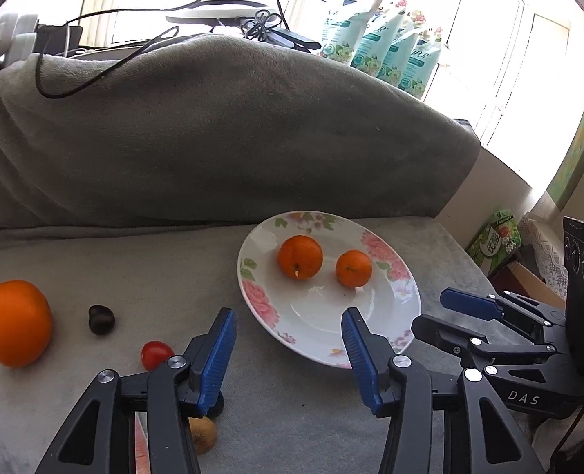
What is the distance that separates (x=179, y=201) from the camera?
22.9 cm

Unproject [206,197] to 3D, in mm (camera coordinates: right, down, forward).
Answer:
(-85, -40, 238)

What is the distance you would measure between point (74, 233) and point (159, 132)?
159mm

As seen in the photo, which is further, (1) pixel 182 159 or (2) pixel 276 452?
(1) pixel 182 159

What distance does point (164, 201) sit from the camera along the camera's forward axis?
22.1 cm

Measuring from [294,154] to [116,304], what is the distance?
0.218 metres

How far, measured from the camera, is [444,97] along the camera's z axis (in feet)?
3.713

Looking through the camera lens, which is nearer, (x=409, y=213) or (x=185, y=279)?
(x=185, y=279)

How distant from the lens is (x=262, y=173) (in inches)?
9.53

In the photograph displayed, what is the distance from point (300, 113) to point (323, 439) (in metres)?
0.267

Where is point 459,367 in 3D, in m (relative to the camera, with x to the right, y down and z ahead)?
(0.182, 0.139, 0.200)

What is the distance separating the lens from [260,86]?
0.176 metres

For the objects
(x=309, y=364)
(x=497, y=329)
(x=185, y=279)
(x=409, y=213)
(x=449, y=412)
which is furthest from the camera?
(x=409, y=213)

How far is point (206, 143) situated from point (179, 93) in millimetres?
50

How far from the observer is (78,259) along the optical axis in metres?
0.184

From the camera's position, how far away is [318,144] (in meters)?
0.244

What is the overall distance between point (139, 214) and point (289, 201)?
168mm

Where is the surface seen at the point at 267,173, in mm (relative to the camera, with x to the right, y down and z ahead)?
(-24, -63, 245)

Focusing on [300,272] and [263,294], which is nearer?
[263,294]

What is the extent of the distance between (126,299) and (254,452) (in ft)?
0.519

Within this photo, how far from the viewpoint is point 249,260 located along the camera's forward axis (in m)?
0.214

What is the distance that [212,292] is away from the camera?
20.9 cm

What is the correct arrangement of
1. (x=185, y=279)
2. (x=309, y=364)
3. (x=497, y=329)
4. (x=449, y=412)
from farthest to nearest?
(x=497, y=329)
(x=185, y=279)
(x=309, y=364)
(x=449, y=412)
